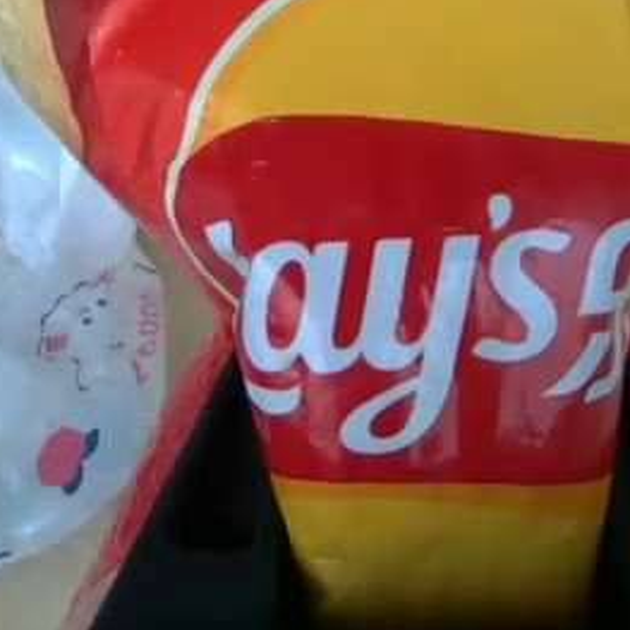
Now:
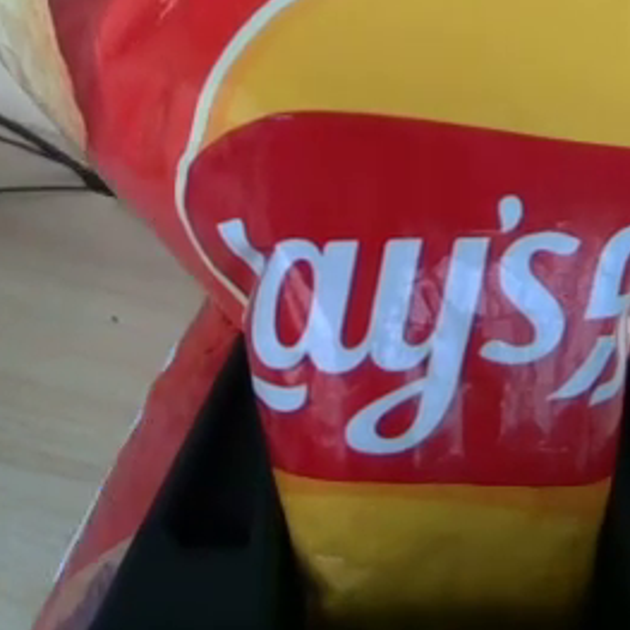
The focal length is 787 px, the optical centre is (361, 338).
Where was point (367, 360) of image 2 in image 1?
moved
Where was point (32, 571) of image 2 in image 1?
hidden
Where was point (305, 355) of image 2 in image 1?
moved
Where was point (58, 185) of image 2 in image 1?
hidden
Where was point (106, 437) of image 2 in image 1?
hidden
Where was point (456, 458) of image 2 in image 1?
moved
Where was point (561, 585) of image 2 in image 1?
on the gripper
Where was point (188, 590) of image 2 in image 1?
on the gripper
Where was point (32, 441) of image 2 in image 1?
hidden
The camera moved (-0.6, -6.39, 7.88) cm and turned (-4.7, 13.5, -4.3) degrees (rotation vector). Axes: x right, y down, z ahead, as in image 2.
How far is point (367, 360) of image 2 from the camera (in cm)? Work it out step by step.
Same point in image 1: it moved, so can't triangulate
Depth by eye ≈ 6.9 cm
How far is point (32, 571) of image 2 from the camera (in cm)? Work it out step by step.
Same point in image 1: hidden, so can't triangulate
Depth by eye ≈ 27.9 cm
